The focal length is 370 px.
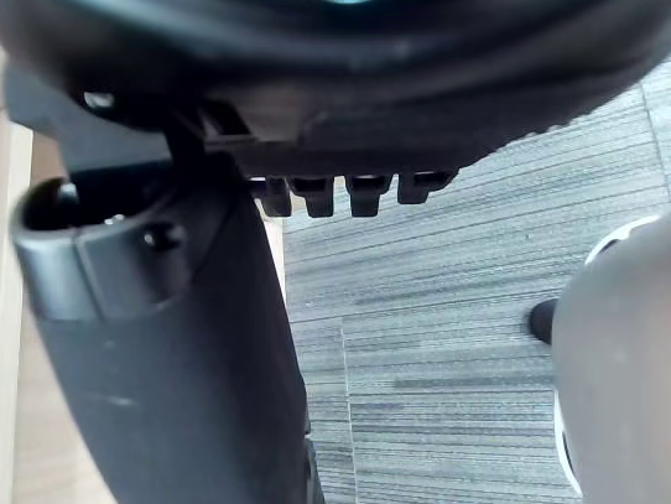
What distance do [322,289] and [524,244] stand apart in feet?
1.111

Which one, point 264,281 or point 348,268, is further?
point 348,268

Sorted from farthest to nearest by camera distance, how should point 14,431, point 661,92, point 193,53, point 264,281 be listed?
1. point 661,92
2. point 14,431
3. point 264,281
4. point 193,53

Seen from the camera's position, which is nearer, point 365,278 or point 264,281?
point 264,281

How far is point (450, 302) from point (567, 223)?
19.6 centimetres

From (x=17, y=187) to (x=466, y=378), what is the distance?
0.598 meters

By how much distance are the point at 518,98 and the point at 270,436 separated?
0.067 m

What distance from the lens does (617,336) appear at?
0.185m

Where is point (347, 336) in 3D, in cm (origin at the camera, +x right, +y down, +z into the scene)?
(2.0, 14.9, 65.0)

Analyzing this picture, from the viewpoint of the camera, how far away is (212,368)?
5.5 cm

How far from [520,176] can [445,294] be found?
21.0cm

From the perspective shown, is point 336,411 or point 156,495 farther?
point 336,411

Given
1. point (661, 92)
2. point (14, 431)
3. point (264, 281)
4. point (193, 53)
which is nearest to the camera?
point (193, 53)

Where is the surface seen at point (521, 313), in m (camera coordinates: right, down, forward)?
(0.267, 0.090, 0.542)

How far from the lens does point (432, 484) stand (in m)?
0.547

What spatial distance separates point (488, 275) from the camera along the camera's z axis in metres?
0.572

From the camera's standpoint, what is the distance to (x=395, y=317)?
62.0 centimetres

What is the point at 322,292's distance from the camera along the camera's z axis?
2.258 ft

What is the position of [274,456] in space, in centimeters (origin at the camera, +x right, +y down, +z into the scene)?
(-1.1, 3.7, 6.6)

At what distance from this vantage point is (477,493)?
0.520 m

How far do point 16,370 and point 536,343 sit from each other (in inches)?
23.91

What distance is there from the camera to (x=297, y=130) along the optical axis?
0.188 ft

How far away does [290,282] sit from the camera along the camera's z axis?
722mm
